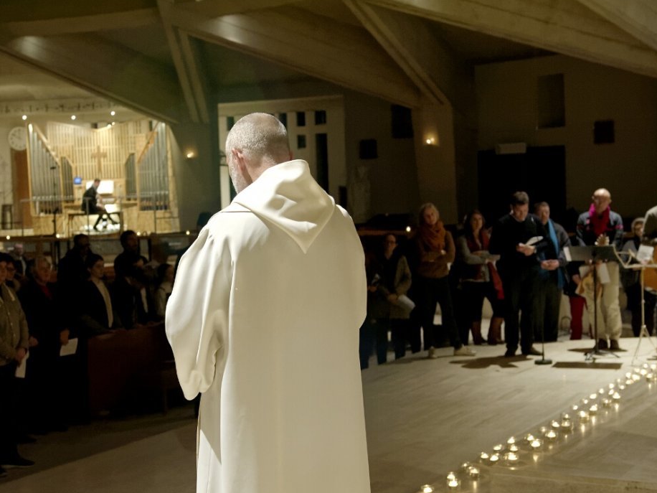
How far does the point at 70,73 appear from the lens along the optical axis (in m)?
15.9

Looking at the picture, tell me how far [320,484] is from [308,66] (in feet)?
42.2

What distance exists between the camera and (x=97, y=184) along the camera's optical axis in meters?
19.0

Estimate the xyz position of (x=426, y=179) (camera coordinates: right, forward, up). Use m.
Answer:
(1.70, 16.75, 1.16)

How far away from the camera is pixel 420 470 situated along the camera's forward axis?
220 inches

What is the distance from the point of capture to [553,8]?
480 inches

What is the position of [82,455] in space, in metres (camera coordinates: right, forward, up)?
(-1.70, 6.56, -1.44)

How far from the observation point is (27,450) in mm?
6758

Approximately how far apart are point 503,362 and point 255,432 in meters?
6.69

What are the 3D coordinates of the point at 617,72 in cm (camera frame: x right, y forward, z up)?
(476, 1605, 286)

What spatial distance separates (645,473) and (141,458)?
298cm

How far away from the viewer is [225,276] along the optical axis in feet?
8.48

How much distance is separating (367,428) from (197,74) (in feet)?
37.6

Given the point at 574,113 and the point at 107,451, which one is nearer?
the point at 107,451

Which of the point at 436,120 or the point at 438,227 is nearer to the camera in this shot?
the point at 438,227

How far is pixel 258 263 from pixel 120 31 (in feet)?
47.0

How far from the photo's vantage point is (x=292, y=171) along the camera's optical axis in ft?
8.70

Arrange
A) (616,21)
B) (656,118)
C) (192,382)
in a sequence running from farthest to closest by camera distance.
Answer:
1. (656,118)
2. (616,21)
3. (192,382)

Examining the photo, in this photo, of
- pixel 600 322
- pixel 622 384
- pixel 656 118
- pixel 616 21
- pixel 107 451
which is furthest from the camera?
pixel 656 118

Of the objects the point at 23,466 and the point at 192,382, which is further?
the point at 23,466

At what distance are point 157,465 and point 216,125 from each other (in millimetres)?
13316

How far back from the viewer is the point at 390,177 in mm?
18074

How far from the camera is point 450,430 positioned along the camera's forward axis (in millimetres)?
6503
